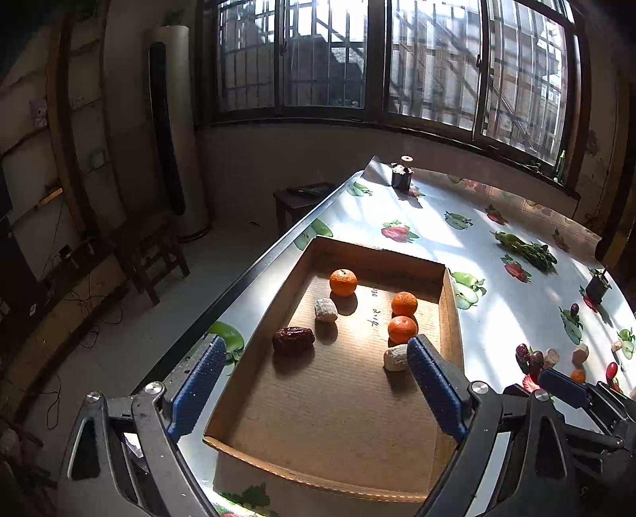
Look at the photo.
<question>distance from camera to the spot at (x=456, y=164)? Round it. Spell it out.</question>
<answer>Forty-two inches</answer>
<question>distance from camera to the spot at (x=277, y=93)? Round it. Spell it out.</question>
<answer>Fifty-two inches</answer>
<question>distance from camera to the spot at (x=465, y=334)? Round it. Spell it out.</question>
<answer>Eleven inches</answer>
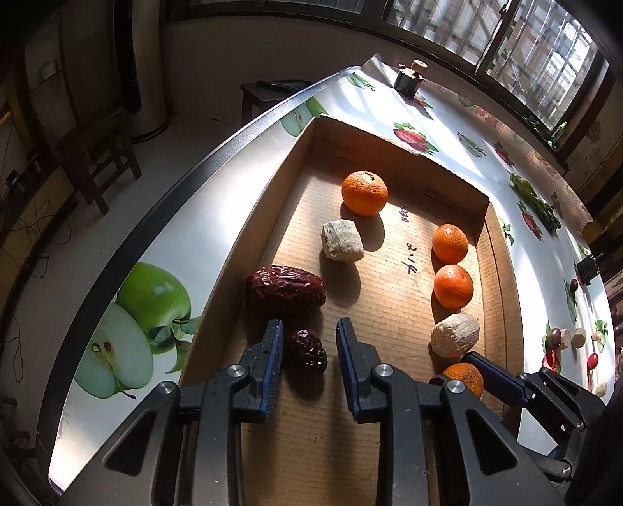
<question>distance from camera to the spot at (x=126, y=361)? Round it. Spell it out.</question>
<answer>Four inches</answer>
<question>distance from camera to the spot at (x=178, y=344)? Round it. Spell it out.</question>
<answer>Four inches</answer>
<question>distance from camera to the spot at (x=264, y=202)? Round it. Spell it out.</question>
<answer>Five inches</answer>
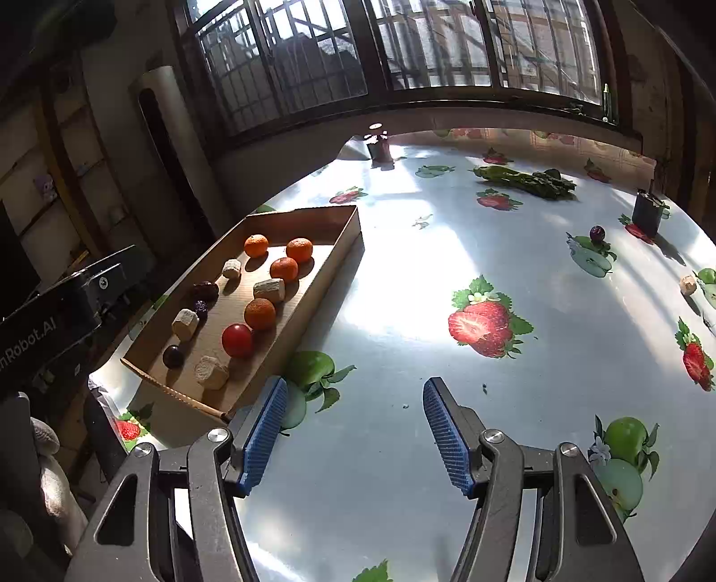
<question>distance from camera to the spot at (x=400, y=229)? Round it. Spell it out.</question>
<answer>Fourteen inches</answer>
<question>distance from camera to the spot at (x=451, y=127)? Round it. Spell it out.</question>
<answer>Forty inches</answer>
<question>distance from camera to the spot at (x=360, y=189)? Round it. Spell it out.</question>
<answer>Nineteen inches</answer>
